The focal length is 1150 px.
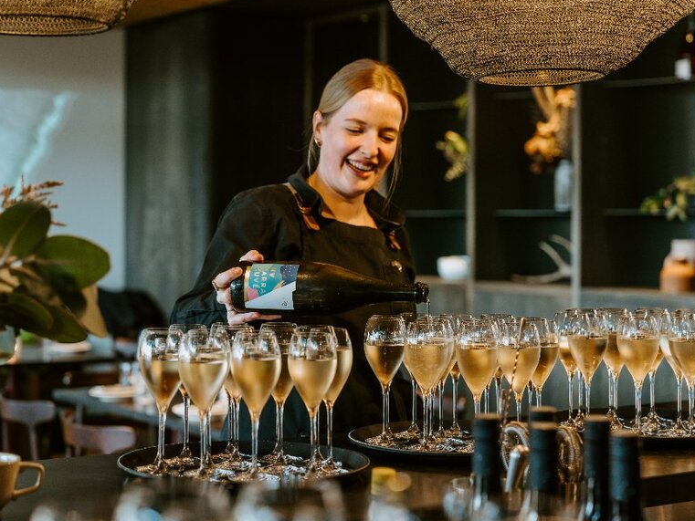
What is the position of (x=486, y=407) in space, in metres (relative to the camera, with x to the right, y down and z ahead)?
(0.24, 0.25, 1.96)

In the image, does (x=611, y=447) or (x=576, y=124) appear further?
(x=576, y=124)

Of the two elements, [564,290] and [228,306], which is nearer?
[228,306]

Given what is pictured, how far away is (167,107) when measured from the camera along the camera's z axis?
744 cm

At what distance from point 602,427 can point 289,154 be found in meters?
6.32

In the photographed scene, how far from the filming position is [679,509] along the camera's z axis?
2.02m

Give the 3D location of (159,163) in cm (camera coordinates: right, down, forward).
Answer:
(-123, -64, 753)

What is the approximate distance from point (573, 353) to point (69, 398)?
3.23 meters

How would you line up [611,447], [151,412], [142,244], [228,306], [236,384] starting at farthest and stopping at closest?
[142,244] > [151,412] > [228,306] > [236,384] > [611,447]

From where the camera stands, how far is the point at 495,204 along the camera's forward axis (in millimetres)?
6110

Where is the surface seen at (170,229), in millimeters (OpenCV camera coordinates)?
(-1146, -201, 7419)

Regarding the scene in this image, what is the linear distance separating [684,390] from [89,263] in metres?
4.05

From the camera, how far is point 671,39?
551 centimetres

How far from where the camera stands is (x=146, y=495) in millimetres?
963

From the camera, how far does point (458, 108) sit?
6.57m

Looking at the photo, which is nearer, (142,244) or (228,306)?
(228,306)

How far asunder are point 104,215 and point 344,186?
18.0 ft

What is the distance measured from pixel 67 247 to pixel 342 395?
1281 mm

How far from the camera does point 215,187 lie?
7.06 m

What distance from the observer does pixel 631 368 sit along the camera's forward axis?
1994 millimetres

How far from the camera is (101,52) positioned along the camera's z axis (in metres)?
7.80

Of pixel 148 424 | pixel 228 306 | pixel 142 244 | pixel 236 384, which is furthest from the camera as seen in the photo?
pixel 142 244

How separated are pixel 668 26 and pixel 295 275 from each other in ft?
2.78
